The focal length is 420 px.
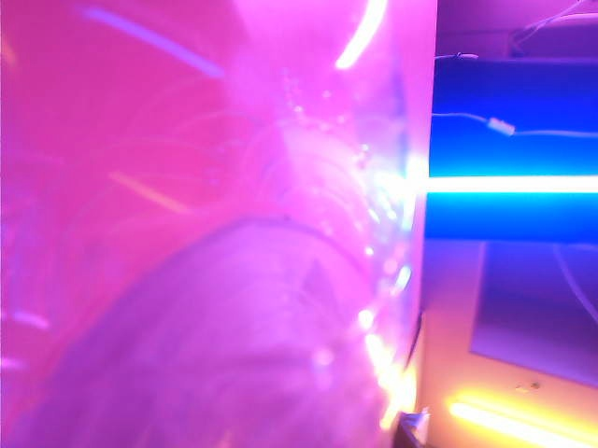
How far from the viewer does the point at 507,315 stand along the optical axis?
112.8cm

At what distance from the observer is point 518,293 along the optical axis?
1.118 meters

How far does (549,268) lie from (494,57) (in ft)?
1.831

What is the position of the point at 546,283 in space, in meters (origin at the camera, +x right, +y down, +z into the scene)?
(0.620, 0.156, 1.095)

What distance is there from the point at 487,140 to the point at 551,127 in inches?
5.75

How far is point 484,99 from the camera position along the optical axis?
1.101 meters

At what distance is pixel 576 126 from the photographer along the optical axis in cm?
102.5

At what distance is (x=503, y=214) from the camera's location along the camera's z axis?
1114 mm

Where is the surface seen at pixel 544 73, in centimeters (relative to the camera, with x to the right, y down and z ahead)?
(58.9, -36.8, 104.9)

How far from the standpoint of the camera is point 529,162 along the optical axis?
1.073 meters

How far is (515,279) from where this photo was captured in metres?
1.119

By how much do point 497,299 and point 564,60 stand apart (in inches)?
24.32

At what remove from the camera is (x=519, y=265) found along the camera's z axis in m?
1.112

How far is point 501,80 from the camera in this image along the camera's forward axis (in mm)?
1086

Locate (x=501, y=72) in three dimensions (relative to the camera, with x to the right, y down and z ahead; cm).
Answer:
(50.0, -38.3, 108.6)
